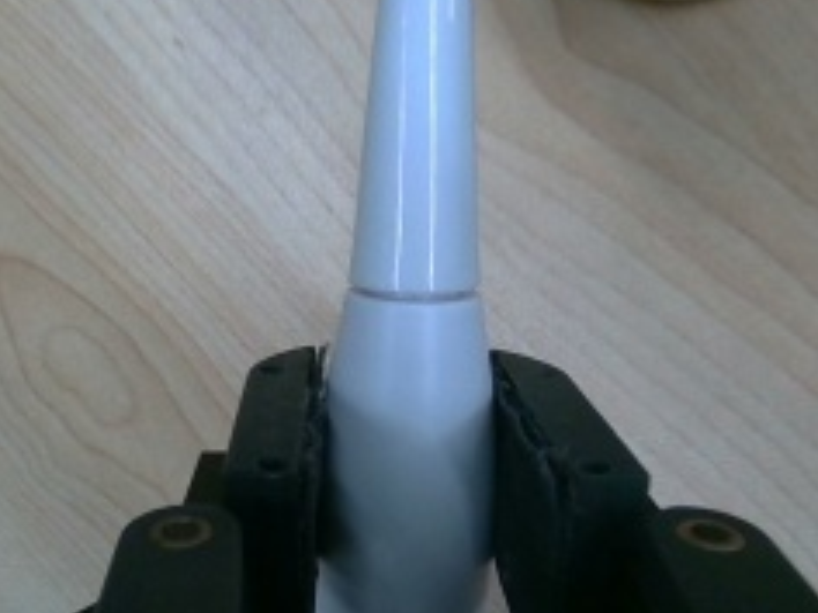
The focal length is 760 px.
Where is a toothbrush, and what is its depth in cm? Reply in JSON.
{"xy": [403, 562], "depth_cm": 9.0}
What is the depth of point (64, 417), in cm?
15.5
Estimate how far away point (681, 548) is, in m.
0.067
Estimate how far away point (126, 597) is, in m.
0.061
